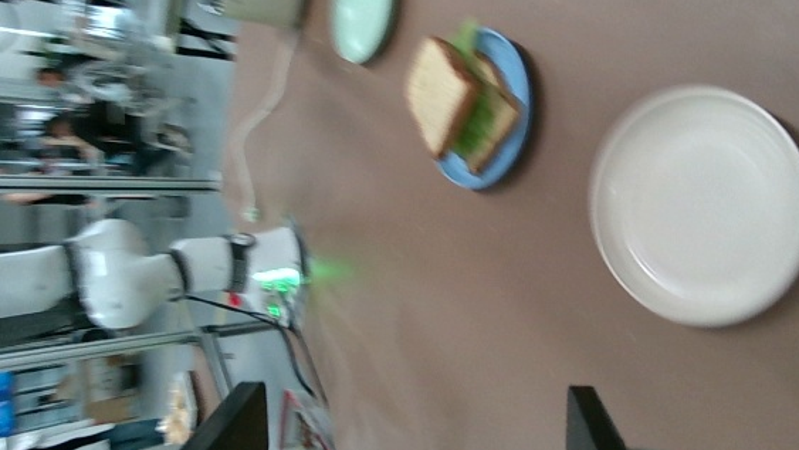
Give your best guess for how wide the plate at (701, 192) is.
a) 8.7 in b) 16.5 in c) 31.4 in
a

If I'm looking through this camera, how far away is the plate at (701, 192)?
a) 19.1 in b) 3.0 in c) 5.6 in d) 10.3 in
a

